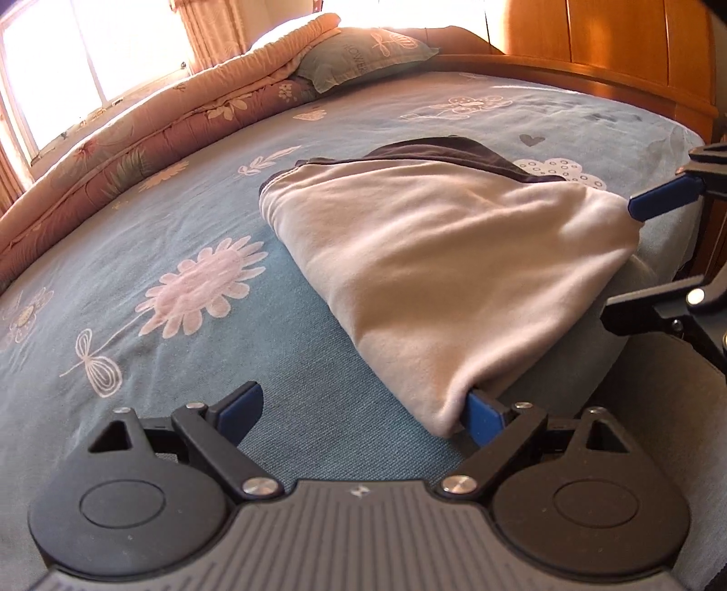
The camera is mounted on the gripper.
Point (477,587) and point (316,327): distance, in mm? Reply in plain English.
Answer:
The real-world distance between point (477,587) and point (316,327) is approximately 195 millimeters.
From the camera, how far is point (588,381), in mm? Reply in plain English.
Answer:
The camera is separated from point (588,381) by 155 millimeters.
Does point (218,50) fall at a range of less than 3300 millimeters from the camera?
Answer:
yes
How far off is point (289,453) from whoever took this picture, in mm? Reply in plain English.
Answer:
From the viewpoint of this photo, point (289,453) is 167 millimeters away.
